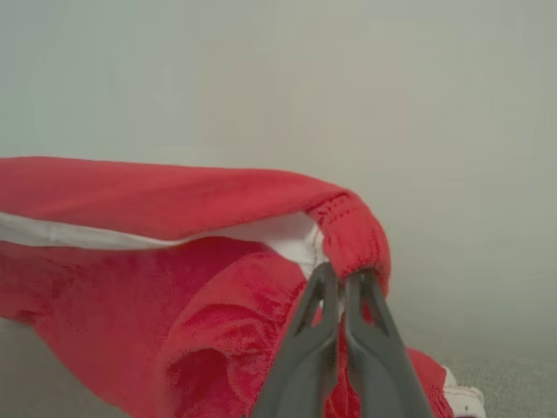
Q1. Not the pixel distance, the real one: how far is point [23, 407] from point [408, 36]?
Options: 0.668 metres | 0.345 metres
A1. 0.345 metres

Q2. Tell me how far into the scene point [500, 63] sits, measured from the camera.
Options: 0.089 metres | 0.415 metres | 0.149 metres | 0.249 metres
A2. 0.249 metres

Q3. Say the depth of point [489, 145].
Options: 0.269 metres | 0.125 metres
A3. 0.269 metres

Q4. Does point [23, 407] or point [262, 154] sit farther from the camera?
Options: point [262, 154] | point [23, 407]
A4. point [262, 154]

